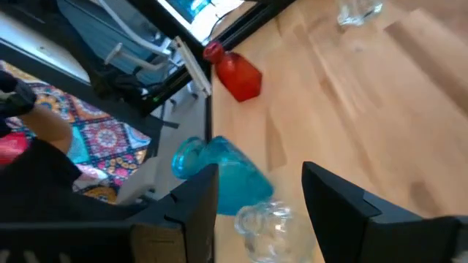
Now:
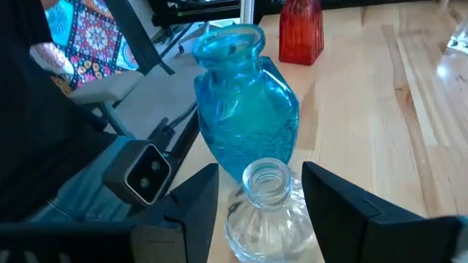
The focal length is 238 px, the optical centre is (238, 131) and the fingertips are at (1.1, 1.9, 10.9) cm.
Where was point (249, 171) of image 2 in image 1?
[238, 220]
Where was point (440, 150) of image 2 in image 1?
[361, 118]
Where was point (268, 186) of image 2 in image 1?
[248, 222]
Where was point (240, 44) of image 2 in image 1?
[197, 146]
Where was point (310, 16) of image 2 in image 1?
[233, 65]
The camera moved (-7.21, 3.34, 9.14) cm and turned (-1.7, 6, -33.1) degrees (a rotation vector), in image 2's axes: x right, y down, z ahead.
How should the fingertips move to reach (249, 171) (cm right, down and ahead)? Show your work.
Match in image 1: (238, 220)
Lens distortion: small
With the camera's turn undone = (238, 220) rotated by (1.7, -6, 33.1) degrees = (167, 192)
Disparity in x = 167 − 249 = -82 px
Pixels from centre = 167 − 238 = -71 px
Depth = (focal length × move right − pixels from centre × move ahead) ÷ disparity = (238 × (-7.21) − (-71) × 9.14) ÷ (-82) = (-1715.98 − (-648.94)) ÷ (-82) = -1067.04 ÷ (-82) = 13.0 cm
Right of the camera = (x − centre x) × depth ÷ focal length = (249 − 238) × 13.0 ÷ 238 = 0.6 cm
Down from the camera = (y − centre y) × depth ÷ focal length = (171 − 131) × 13.0 ÷ 238 = 2.2 cm
From the fingertips = (right, down, depth) − fingertips = (0.6, 2.2, 13.0) − (1.1, 1.9, 10.9) = (-0.5, 0.3, 2.1) cm
Between the fingers? no
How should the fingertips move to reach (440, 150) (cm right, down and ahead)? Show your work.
Match in image 1: (361, 118)
Lens distortion: small
With the camera's turn undone = (361, 118) rotated by (1.7, -6, 33.1) degrees = (322, 171)
Disparity in x = 322 − 440 = -118 px
Pixels from centre = 322 − 238 = 84 px
Depth = (focal length × move right − pixels from centre × move ahead) ÷ disparity = (238 × (-7.21) − 84 × 9.14) ÷ (-118) = (-1715.98 − 767.76) ÷ (-118) = -2483.74 ÷ (-118) = 21.0 cm
Right of the camera ≈ 18.1 cm
Down from the camera ≈ 1.7 cm
From the fingertips = (right, down, depth) − fingertips = (18.1, 1.7, 21.0) − (1.1, 1.9, 10.9) = (17.0, -0.2, 10.1) cm
Between the fingers? no
